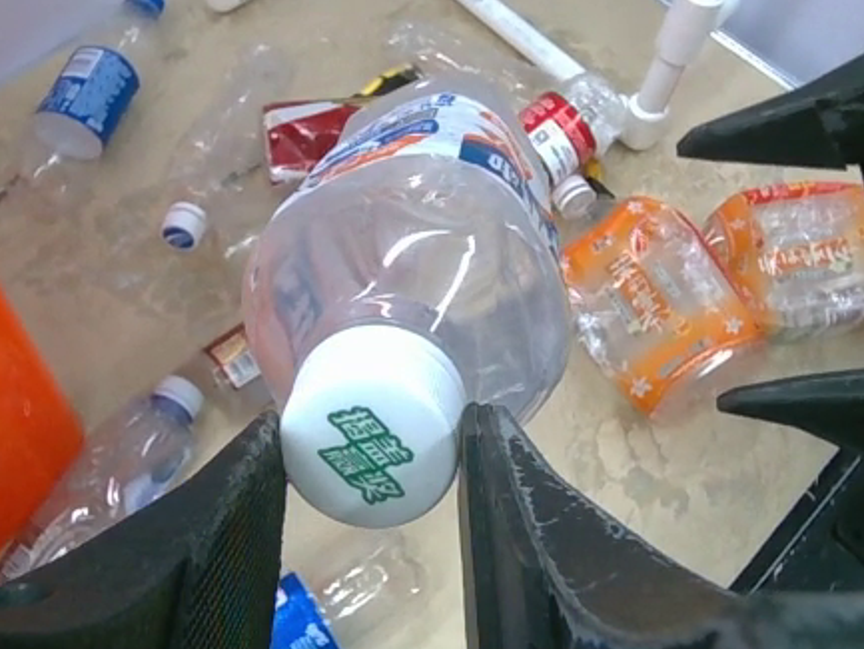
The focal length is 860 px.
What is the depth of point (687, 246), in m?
0.61
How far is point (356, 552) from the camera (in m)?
0.57
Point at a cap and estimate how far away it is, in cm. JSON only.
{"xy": [376, 402], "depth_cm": 12.2}
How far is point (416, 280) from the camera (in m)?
0.15
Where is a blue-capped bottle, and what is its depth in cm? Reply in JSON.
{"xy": [88, 98], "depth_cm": 68.0}
